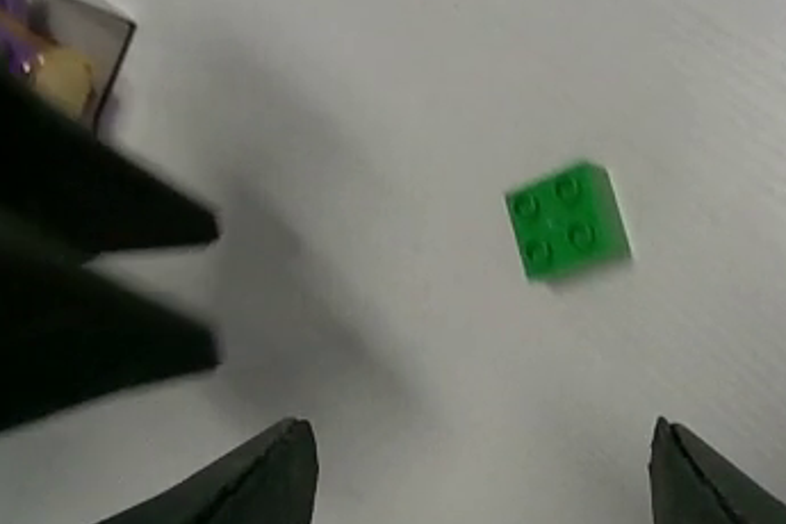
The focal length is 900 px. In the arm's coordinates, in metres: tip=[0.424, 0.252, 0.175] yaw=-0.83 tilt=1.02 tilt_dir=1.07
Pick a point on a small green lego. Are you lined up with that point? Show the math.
Small green lego: at (561, 215)
Going straight down, the gripper lands at: (726, 416)
Offset right in the image ≈ -0.050 m
Offset up in the image ≈ 0.066 m
Image right, in the arm's axes = (cos(yaw), sin(yaw)) = (cos(-0.83), sin(-0.83)) = (0.675, -0.738)
Image up, in the arm's axes = (-sin(yaw), cos(yaw)) = (0.738, 0.675)
Move = offset right × image right + offset up × image up = -0.050 × (0.675, -0.738) + 0.066 × (0.738, 0.675) = (0.015, 0.081) m
Target = tip + move = (0.424, 0.252) + (0.015, 0.081) = (0.439, 0.333) m
Length of the move = √(0.015² + 0.081²) = 0.082 m
Lined up (within 0.02 m)? 0.082 ≥ 0.02, so no
